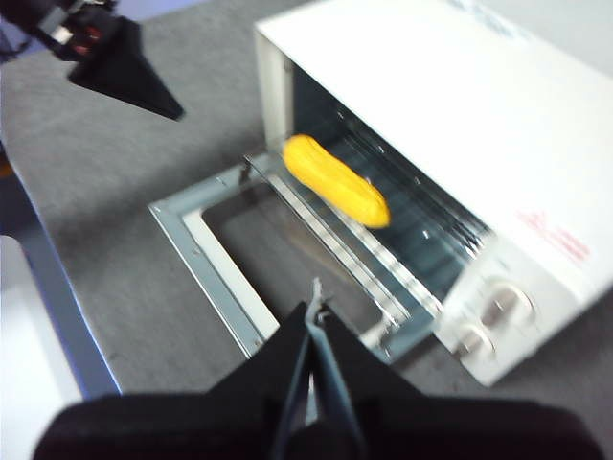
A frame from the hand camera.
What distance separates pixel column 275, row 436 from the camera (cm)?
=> Maybe 6.9 centimetres.
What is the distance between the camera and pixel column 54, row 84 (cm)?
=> It's roughly 66.4 centimetres from the lens.
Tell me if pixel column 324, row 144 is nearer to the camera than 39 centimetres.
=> No.
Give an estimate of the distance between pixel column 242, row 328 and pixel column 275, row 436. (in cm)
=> I get 35.3 centimetres.
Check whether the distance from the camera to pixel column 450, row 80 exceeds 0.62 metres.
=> No.
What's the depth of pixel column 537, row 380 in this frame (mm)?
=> Its depth is about 423 millimetres.
